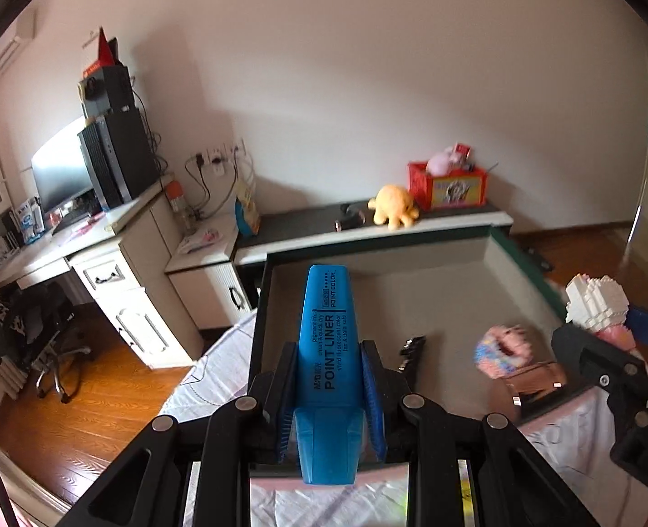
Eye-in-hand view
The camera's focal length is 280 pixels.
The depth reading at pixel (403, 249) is 12.2 in.
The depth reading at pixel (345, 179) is 48.2 in.
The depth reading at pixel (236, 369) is 9.7 in.
